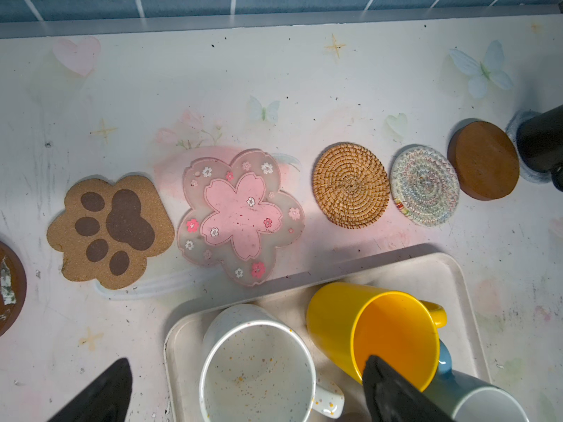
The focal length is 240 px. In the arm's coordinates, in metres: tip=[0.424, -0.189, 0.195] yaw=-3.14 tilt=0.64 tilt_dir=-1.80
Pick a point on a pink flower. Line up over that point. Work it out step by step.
Pink flower: pixel (241, 215)
Spot straight below the gripper: (221, 295)
Gap right in the picture ≈ 0.022 m
Gap up in the picture ≈ 0.087 m
Picture right, in the arm's axes = (cos(yaw), sin(yaw)) = (cos(-3.14), sin(-3.14)) = (-1.000, -0.002)
Picture up, in the arm's axes = (-sin(yaw), cos(yaw)) = (0.002, -1.000)
Move = gap right × picture right + gap up × picture up = 0.022 × (-1.000, -0.002) + 0.087 × (0.002, -1.000) = (-0.022, -0.087) m
Target = tip + move = (0.424, -0.189) + (-0.022, -0.087) = (0.402, -0.276) m
Length of the move = √((-0.022)² + (-0.087)²) = 0.090 m
Lined up to begin with (within 0.02 m)? 0.090 ≥ 0.02, so no
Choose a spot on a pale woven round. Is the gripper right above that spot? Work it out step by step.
Pale woven round: pixel (424, 184)
Spot straight below the gripper: (221, 295)
Gap right in the picture ≈ 0.278 m
Gap up in the picture ≈ 0.136 m
Picture right, in the arm's axes = (cos(yaw), sin(yaw)) = (cos(-3.14), sin(-3.14)) = (-1.000, -0.002)
Picture up, in the arm's axes = (-sin(yaw), cos(yaw)) = (0.002, -1.000)
Move = gap right × picture right + gap up × picture up = 0.278 × (-1.000, -0.002) + 0.136 × (0.002, -1.000) = (-0.278, -0.137) m
Target = tip + move = (0.424, -0.189) + (-0.278, -0.137) = (0.146, -0.326) m
Length of the move = √((-0.278)² + (-0.137)²) = 0.310 m
Lined up (within 0.02 m)? 0.310 ≥ 0.02, so no
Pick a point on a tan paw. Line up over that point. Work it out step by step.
Tan paw: pixel (111, 230)
Spot straight below the gripper: (221, 295)
Gap right in the picture ≈ -0.122 m
Gap up in the picture ≈ 0.067 m
Picture right, in the arm's axes = (cos(yaw), sin(yaw)) = (cos(-3.14), sin(-3.14)) = (-1.000, -0.002)
Picture up, in the arm's axes = (-sin(yaw), cos(yaw)) = (0.002, -1.000)
Move = gap right × picture right + gap up × picture up = -0.122 × (-1.000, -0.002) + 0.067 × (0.002, -1.000) = (0.122, -0.067) m
Target = tip + move = (0.424, -0.189) + (0.122, -0.067) = (0.546, -0.256) m
Length of the move = √(0.122² + (-0.067)²) = 0.139 m
Lined up to begin with (within 0.02 m)? 0.139 ≥ 0.02, so no
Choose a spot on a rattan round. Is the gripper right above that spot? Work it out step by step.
Rattan round: pixel (350, 184)
Spot straight below the gripper: (221, 295)
Gap right in the picture ≈ 0.166 m
Gap up in the picture ≈ 0.130 m
Picture right, in the arm's axes = (cos(yaw), sin(yaw)) = (cos(-3.14), sin(-3.14)) = (-1.000, -0.002)
Picture up, in the arm's axes = (-sin(yaw), cos(yaw)) = (0.002, -1.000)
Move = gap right × picture right + gap up × picture up = 0.166 × (-1.000, -0.002) + 0.130 × (0.002, -1.000) = (-0.166, -0.130) m
Target = tip + move = (0.424, -0.189) + (-0.166, -0.130) = (0.258, -0.319) m
Length of the move = √((-0.166)² + (-0.130)²) = 0.211 m
Lined up (within 0.02 m)? 0.211 ≥ 0.02, so no
